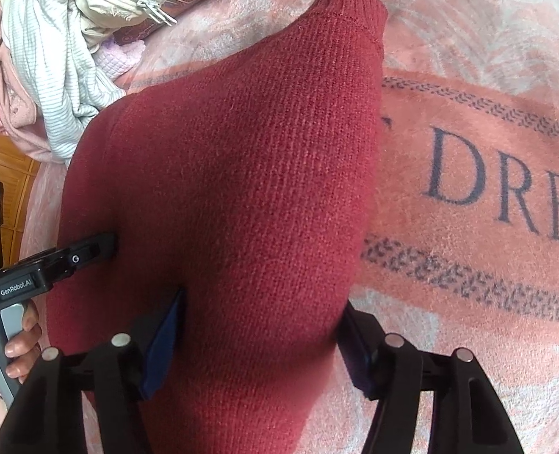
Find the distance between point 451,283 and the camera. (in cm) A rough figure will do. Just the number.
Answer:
10
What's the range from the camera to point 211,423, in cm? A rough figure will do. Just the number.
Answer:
8
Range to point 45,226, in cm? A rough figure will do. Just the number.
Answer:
33
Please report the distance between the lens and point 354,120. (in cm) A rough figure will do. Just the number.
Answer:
9
